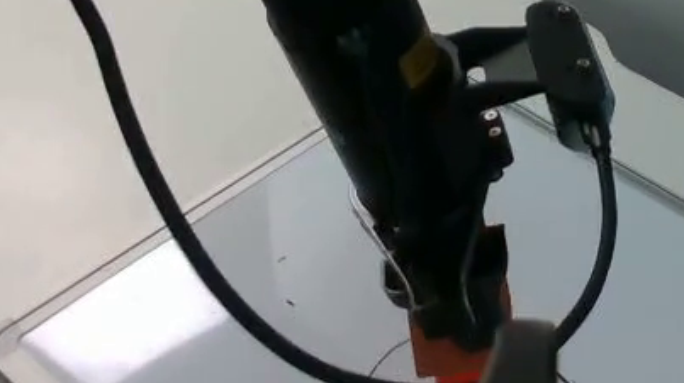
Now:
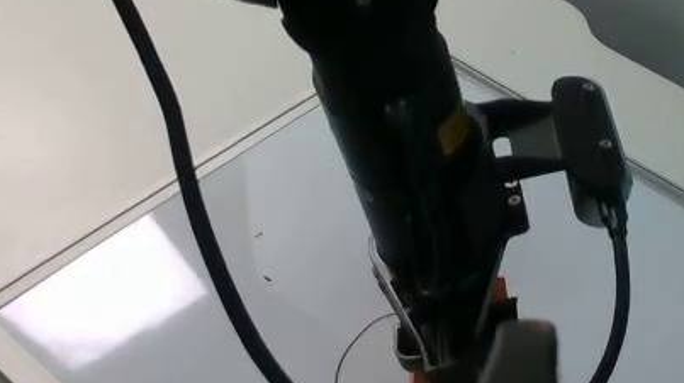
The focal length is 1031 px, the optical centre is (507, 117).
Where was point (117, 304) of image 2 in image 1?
[140, 328]
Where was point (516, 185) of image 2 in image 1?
moved
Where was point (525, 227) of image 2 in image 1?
moved
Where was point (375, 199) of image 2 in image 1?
moved
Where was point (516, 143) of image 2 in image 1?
moved
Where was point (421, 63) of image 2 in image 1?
moved
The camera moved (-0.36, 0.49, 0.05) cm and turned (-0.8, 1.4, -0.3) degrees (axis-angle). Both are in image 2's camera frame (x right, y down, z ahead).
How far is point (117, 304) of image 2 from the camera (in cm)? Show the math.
Same point in image 1: (140, 328)
Lens distortion: small
With the camera's turn undone = (140, 328) rotated by (0.8, -1.4, 0.3) degrees = (111, 313)
Parallax in y = 313 − 304 = 9 px, too small to triangulate
Depth by eye ≈ 62.2 cm
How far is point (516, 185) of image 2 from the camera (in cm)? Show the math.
Same point in image 1: it moved, so can't triangulate
Depth by eye ≈ 47.7 cm
